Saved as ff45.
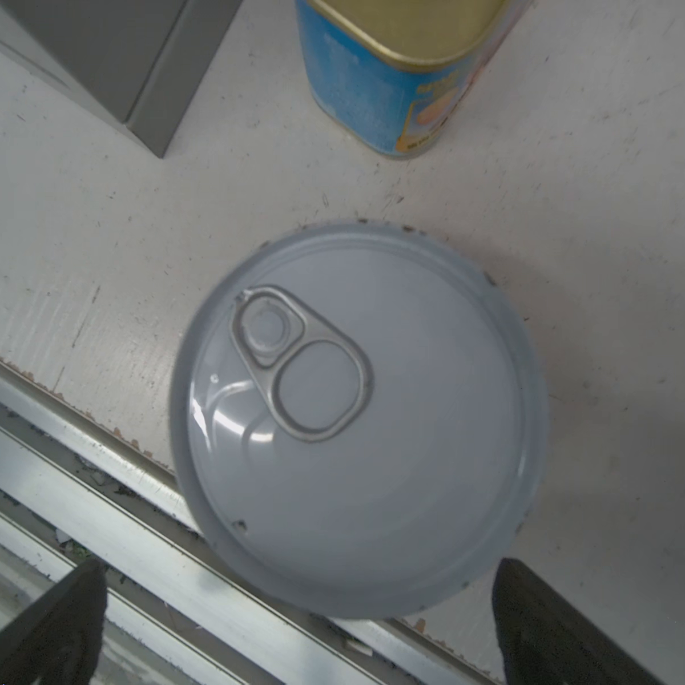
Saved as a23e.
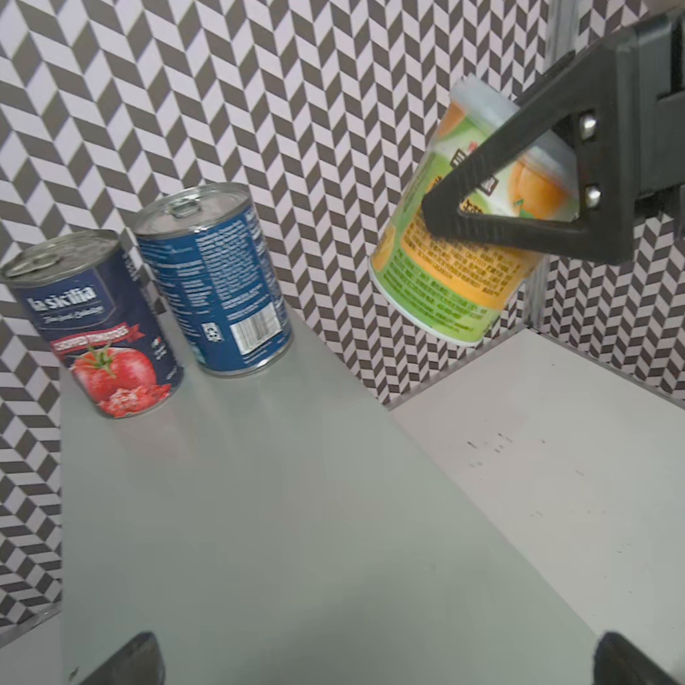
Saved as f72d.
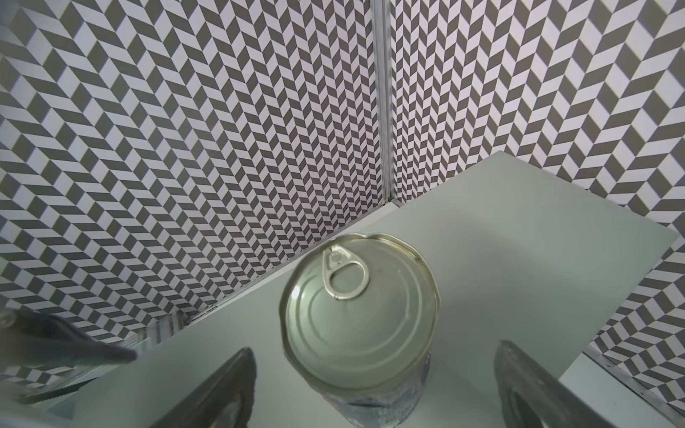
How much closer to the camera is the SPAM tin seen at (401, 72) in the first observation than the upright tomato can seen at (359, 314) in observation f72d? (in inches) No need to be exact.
1 inch.
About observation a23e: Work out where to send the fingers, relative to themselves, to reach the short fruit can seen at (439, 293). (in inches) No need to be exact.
Right 1 inch, up 2 inches, forward 6 inches.
